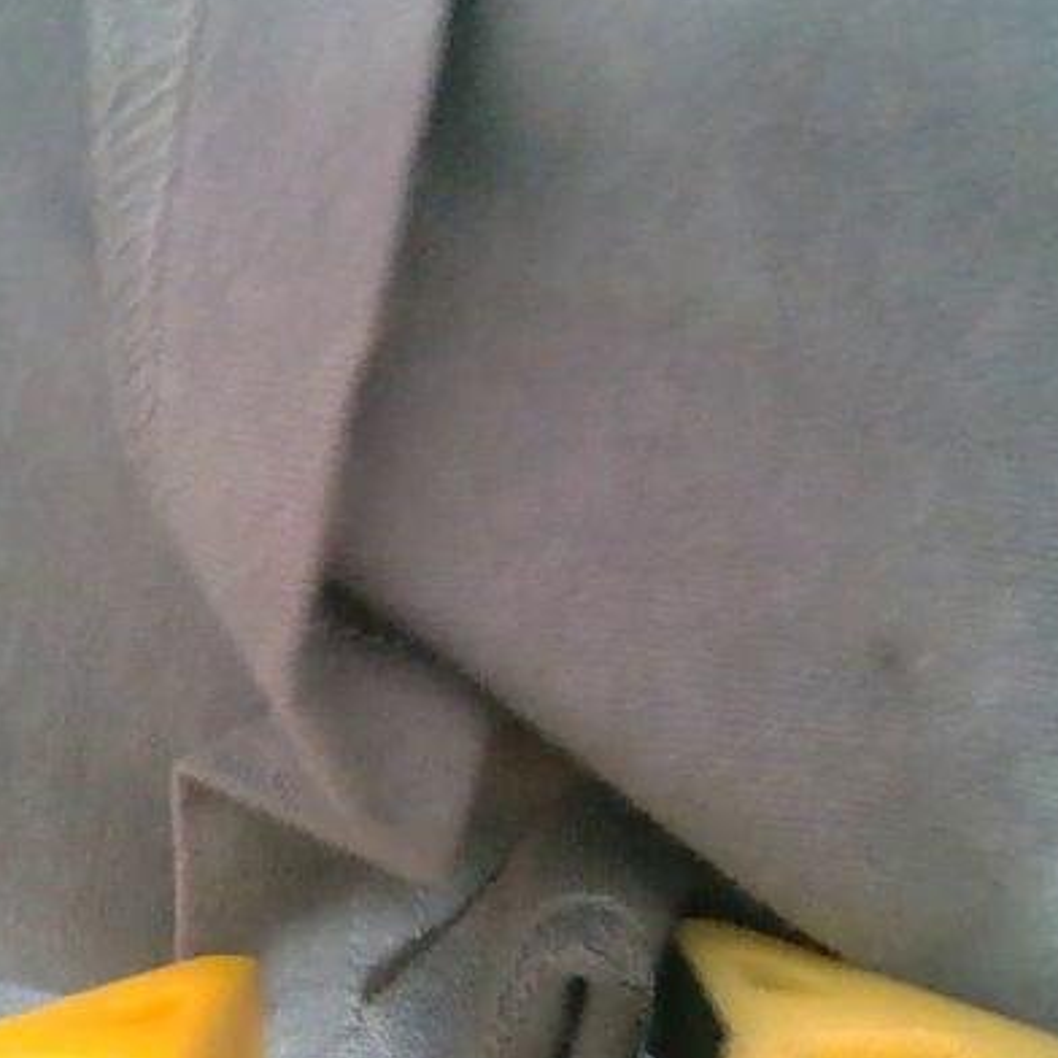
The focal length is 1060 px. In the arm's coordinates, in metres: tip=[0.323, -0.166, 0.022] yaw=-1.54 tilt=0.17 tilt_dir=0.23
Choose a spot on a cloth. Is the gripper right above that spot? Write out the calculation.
Cloth: pixel (12, 468)
Going straight down, the gripper lands at: (453, 978)
Gap right in the image ≈ -0.038 m
Gap up in the image ≈ 0.044 m
Image right, in the arm's axes = (cos(yaw), sin(yaw)) = (cos(-1.54), sin(-1.54)) = (0.031, -1.000)
Image up, in the arm's axes = (-sin(yaw), cos(yaw)) = (1.000, 0.031)
Move = gap right × image right + gap up × image up = -0.038 × (0.031, -1.000) + 0.044 × (1.000, 0.031) = (0.043, 0.039) m
Target = tip + move = (0.323, -0.166) + (0.043, 0.039) = (0.366, -0.127) m
Distance to move = √(0.043² + 0.039²) = 0.058 m
Lined up (within 0.02 m)? 0.058 ≥ 0.02, so no
